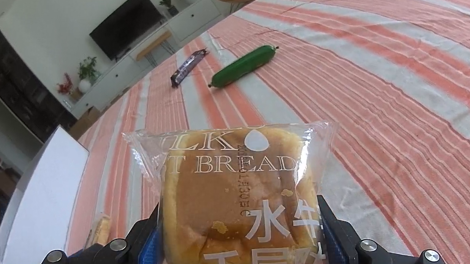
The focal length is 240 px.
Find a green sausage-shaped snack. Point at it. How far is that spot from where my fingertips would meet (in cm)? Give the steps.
Where the fingertips would meet: pixel (242, 201), depth ~ 12.9 cm
Green sausage-shaped snack: pixel (244, 66), depth ~ 30.0 cm
Forward = object depth - fingertip depth = 30.0 - 12.9 = 17.1 cm
Right of the fingertips ~ 0.4 cm
Down from the fingertips ~ -12.9 cm
Total distance = sqrt(forward**2 + right**2 + down**2) = sqrt(17.1**2 + 0.4**2 + (-12.9)**2) = 21.4 cm
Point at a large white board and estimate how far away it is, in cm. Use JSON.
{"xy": [43, 190], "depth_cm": 29.3}
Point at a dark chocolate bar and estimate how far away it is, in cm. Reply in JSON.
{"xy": [189, 66], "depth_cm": 42.9}
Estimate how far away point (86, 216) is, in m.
0.296
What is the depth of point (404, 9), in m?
0.228
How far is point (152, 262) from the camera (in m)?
0.077
